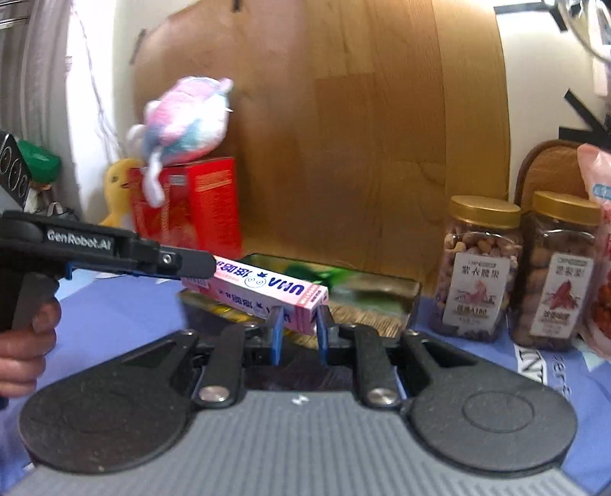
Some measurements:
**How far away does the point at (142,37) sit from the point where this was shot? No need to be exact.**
48 centimeters

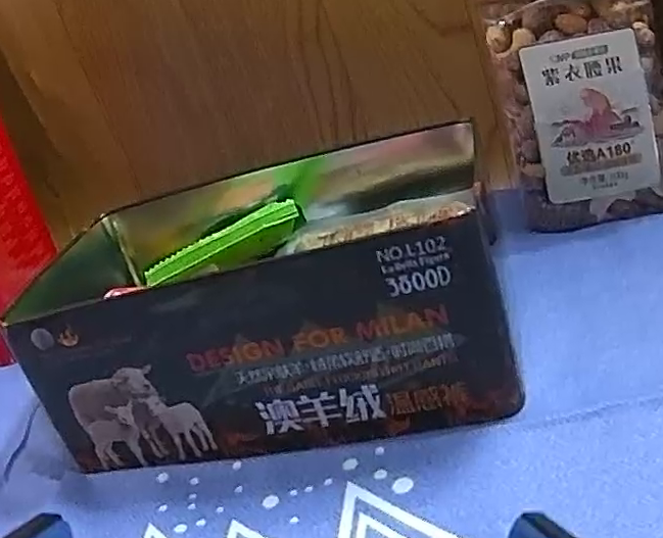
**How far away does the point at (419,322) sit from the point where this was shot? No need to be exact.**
27 centimeters

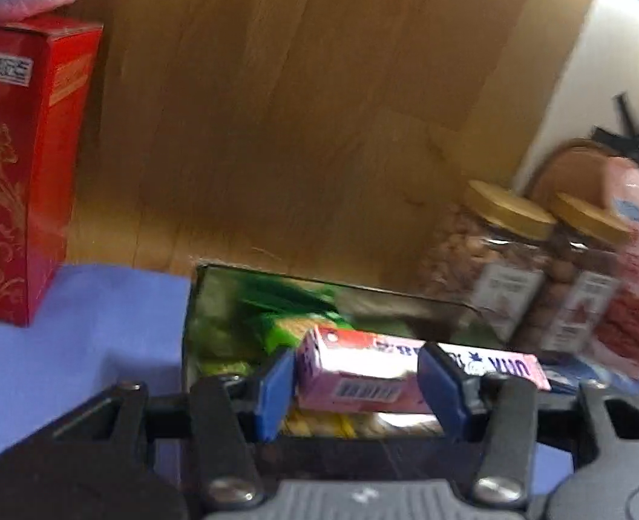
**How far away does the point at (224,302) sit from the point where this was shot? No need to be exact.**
28 centimeters

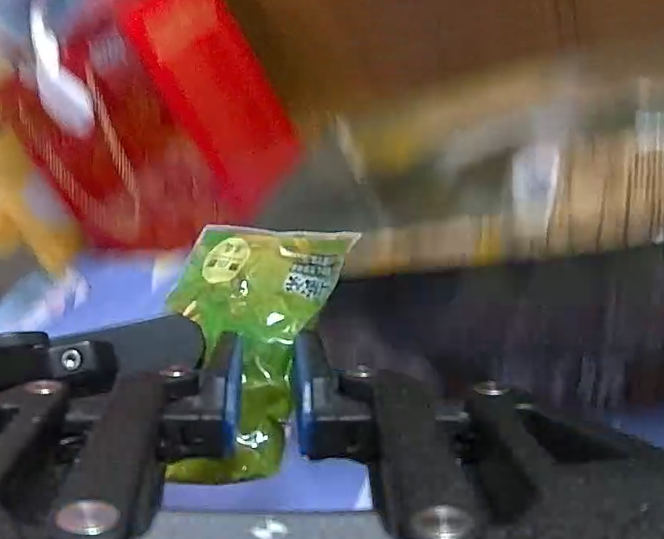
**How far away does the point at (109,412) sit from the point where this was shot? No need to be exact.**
8 centimeters

